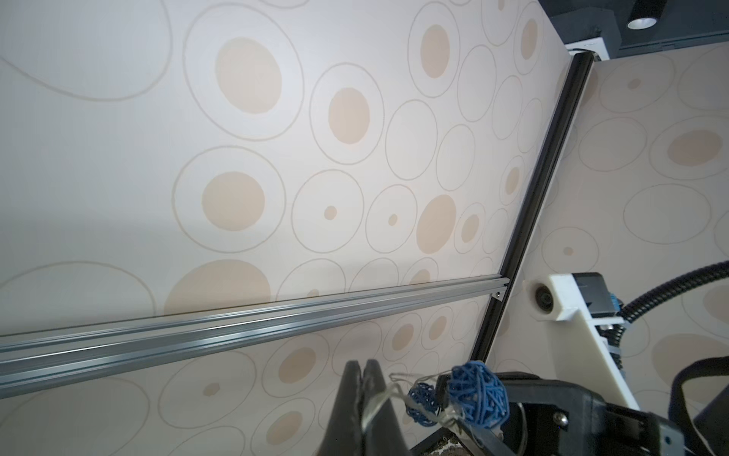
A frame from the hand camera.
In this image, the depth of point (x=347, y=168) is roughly 32.4 cm.
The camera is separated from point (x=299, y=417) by 41.8 cm.
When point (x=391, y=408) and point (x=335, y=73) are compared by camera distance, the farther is point (x=335, y=73).
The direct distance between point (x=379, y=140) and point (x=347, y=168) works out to 5.9 cm.
